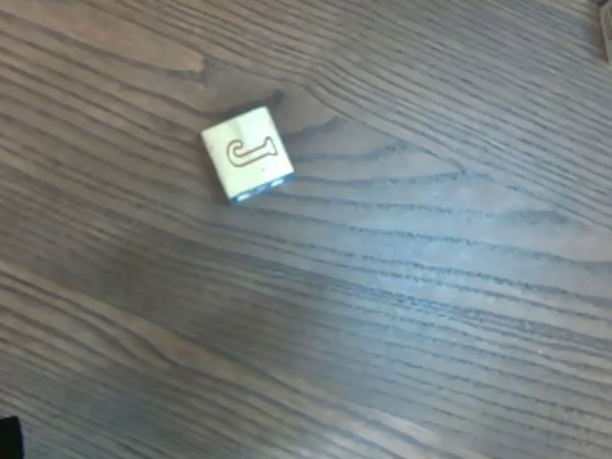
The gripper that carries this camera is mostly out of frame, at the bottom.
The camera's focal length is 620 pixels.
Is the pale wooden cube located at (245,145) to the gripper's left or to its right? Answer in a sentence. Relative to my fingers, the pale wooden cube located at (245,145) is on my left.
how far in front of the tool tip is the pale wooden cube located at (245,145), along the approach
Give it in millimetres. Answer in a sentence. The remaining forward travel before the fingers are even with the pale wooden cube located at (245,145) is 174 millimetres.
